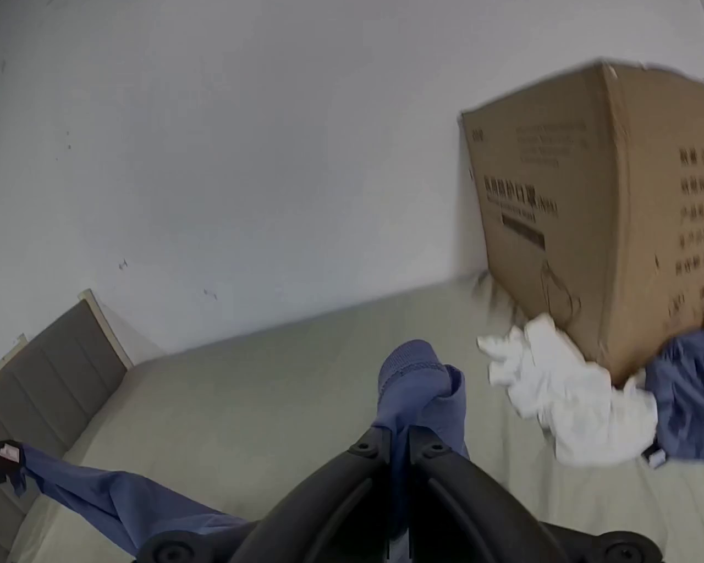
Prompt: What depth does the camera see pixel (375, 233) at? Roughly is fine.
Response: Pixel (375, 233) lies at roughly 92 cm from the camera.

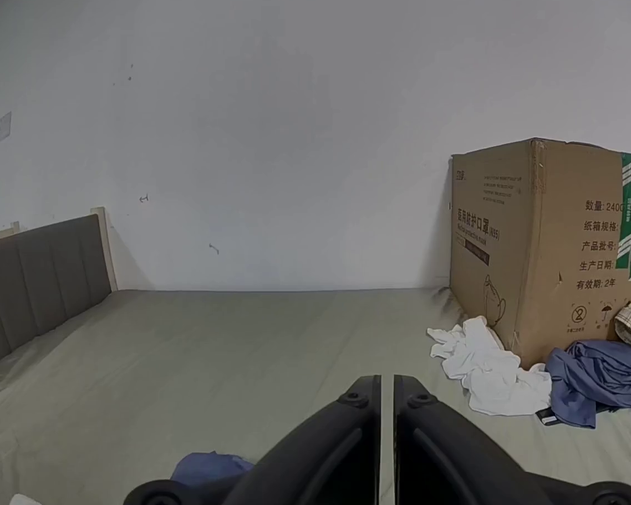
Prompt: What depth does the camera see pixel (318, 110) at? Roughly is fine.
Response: Pixel (318, 110) lies at roughly 107 cm from the camera.

